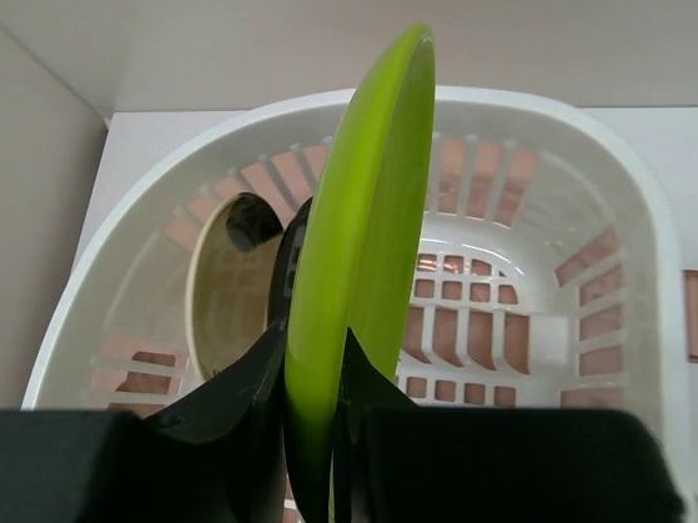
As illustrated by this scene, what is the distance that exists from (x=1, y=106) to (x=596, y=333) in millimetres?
500

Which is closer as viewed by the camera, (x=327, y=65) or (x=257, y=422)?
(x=257, y=422)

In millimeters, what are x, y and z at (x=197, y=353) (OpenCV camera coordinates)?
(-85, 52, 271)

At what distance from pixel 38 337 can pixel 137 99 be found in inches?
10.22

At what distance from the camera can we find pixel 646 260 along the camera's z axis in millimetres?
237

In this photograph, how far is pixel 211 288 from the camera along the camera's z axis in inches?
11.80

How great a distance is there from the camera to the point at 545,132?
0.267 m

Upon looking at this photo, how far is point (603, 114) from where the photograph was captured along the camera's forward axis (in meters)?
0.430

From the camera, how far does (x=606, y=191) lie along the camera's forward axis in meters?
0.265

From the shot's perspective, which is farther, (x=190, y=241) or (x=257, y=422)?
(x=190, y=241)

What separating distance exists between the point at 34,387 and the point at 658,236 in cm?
33.2

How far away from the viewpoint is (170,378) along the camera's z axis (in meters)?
0.367

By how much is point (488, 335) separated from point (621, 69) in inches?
9.18

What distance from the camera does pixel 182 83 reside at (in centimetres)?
46.6

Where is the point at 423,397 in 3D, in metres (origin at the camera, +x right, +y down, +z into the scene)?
(0.057, 0.104, 0.373)

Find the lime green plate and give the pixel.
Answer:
(362,225)

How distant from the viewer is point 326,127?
302mm
